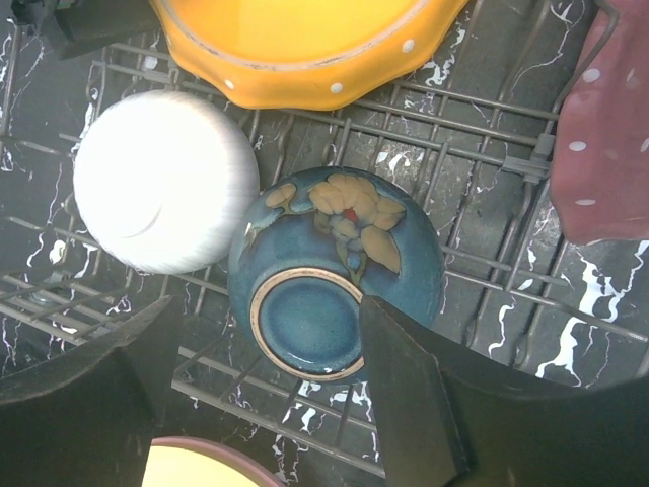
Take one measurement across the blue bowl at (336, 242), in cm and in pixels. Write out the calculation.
Real size ≈ 10.5 cm
Edges: (251, 335), (416, 203)
Size in the image = √((416 − 251)² + (335 − 203)²) = 211 px
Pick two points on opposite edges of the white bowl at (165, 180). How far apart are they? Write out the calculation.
Real size ≈ 10.5 cm
Edges: (120, 259), (205, 101)
Size in the image = √((205 − 120)² + (259 − 101)²) = 179 px
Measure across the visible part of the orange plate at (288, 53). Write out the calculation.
Real size ≈ 14.0 cm
Edges: (172, 54), (431, 54)
Size in the image = 431 − 172 = 259 px
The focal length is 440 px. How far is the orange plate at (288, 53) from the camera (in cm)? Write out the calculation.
Depth = focal length × real size / size in the image = 440 × 14.0 / 259 = 23.8 cm
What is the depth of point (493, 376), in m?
0.077
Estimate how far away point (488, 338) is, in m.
0.265
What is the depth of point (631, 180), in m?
0.163
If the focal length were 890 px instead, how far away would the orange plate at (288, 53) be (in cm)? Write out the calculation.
Depth = focal length × real size / size in the image = 890 × 14.0 / 259 = 48.1 cm
